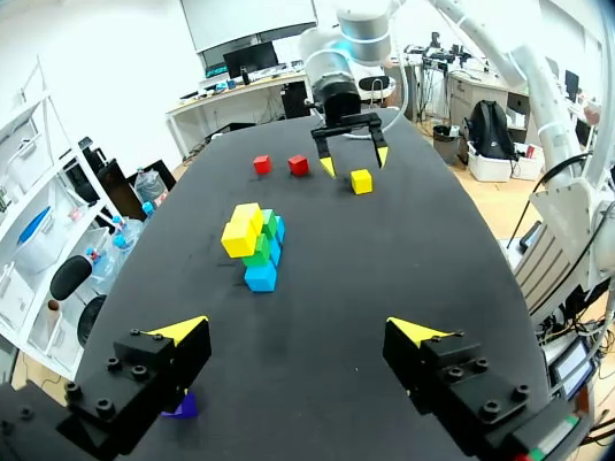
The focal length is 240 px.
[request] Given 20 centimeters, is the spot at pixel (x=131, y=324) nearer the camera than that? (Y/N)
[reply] N
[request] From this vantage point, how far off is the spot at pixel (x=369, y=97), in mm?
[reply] Around 1949 millimeters.
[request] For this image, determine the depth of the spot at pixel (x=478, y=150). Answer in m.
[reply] I'd say 1.459 meters.
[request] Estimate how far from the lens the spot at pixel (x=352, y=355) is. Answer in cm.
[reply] About 22.8 centimeters.
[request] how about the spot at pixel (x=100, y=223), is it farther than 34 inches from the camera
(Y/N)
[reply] Y
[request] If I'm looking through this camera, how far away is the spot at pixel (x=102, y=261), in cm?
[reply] Approximately 102.2 centimeters.
